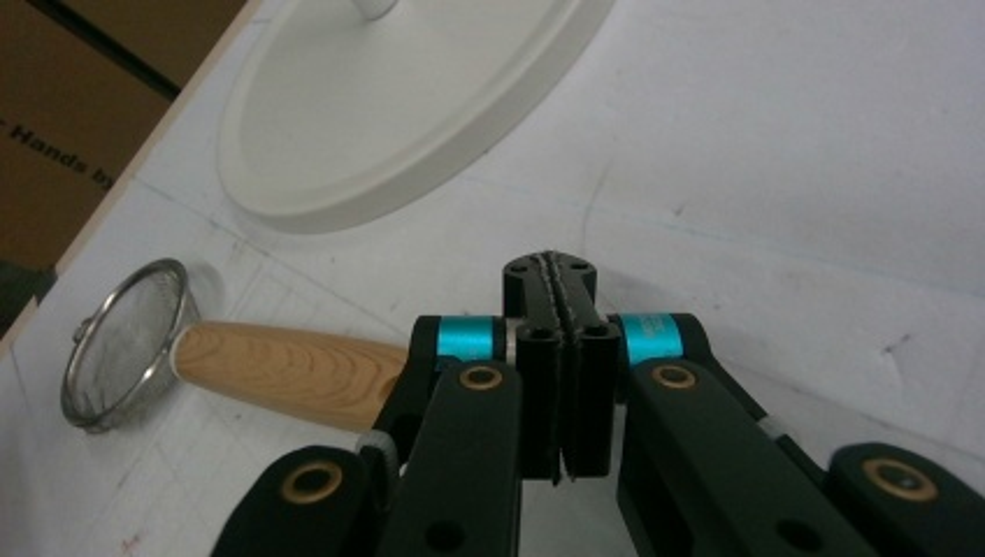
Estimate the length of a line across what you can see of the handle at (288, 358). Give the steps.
True size ~ 2.2 cm
Endpoints: (278, 409), (294, 330)
Size in the image = sqrt((294 - 278)**2 + (409 - 330)**2) = 81 px
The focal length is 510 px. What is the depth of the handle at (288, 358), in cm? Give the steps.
Distance from the camera = focal length * true size / size in the image = 510 * 2.2 / 81 = 13.9 cm
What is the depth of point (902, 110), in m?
0.097
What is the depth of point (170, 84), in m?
1.417
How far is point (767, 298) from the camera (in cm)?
9.5
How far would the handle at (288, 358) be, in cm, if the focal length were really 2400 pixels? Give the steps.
Distance from the camera = focal length * true size / size in the image = 2400 * 2.2 / 81 = 65.2 cm
